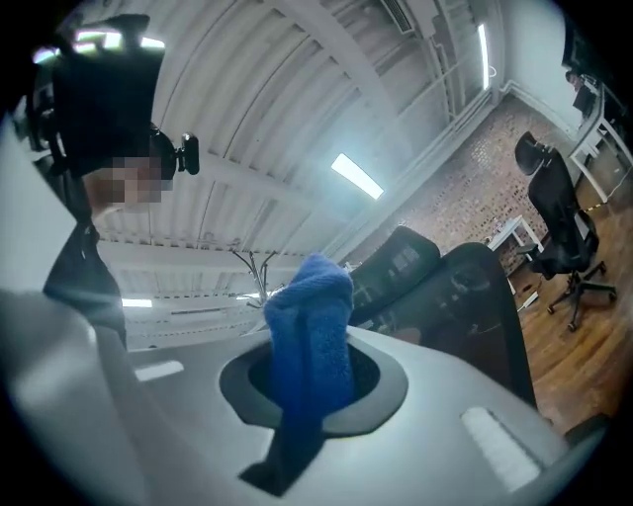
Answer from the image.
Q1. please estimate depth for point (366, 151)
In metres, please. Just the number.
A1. 2.05

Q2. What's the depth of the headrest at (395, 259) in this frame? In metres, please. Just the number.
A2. 0.39

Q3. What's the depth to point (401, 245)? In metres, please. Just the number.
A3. 0.38

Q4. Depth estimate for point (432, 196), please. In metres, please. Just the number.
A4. 2.26

